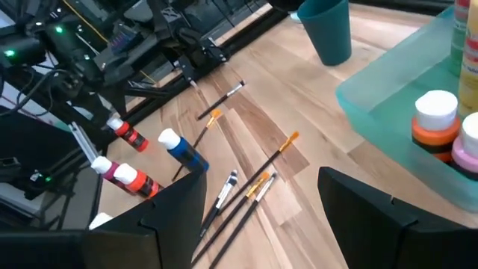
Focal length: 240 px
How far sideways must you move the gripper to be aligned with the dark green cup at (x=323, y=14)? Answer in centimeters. right by 11.0
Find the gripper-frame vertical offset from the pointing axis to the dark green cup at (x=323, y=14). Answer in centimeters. up by 9.8
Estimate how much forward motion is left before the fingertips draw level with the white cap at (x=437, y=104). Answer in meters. 0.092
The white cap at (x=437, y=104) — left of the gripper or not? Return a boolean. false
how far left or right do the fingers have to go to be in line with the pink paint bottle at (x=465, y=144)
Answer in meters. right by 0.152
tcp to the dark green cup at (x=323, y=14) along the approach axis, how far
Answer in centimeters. 31.0
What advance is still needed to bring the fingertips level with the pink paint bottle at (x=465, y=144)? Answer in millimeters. 65
